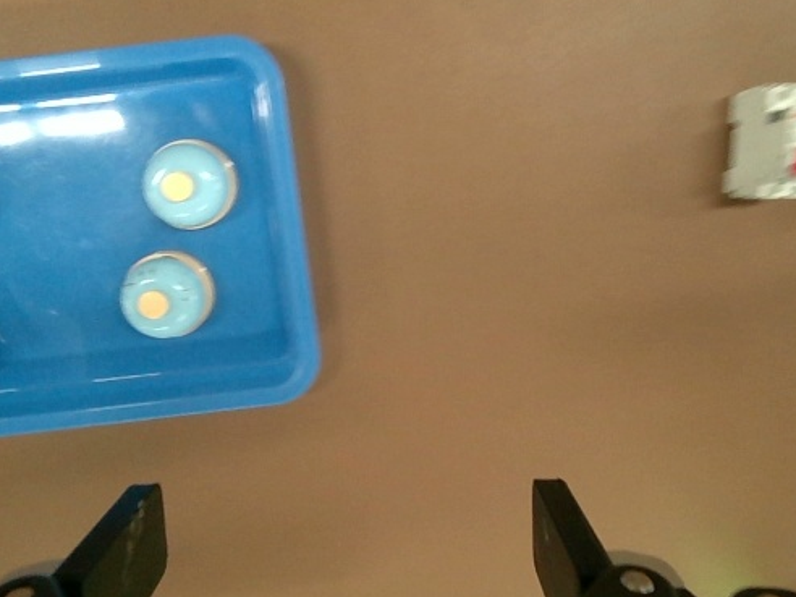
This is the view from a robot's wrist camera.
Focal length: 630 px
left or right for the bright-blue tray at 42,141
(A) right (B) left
(B) left
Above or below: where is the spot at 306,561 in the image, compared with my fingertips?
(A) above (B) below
(B) below
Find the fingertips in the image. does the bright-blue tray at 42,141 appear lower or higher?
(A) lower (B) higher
(B) higher
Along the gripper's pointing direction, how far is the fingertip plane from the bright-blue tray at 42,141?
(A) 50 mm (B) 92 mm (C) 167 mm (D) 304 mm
(D) 304 mm
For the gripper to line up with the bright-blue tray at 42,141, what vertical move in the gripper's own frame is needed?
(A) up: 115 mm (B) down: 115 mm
(A) up: 115 mm
